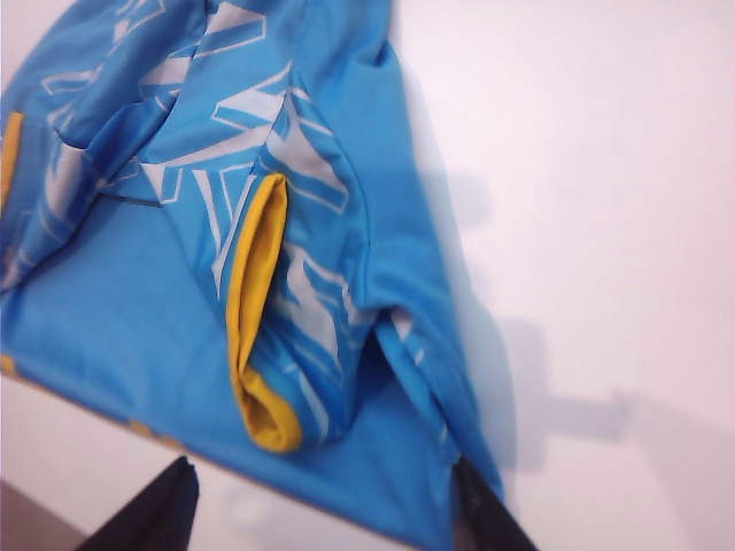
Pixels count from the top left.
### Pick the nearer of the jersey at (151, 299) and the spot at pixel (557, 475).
The spot at pixel (557, 475)

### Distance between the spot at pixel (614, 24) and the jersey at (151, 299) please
290 mm

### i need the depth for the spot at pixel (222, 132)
304 mm

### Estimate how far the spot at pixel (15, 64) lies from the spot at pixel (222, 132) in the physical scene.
230 mm

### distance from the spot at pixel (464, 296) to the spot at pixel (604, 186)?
79 mm

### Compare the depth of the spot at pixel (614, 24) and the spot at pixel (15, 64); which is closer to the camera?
The spot at pixel (614, 24)

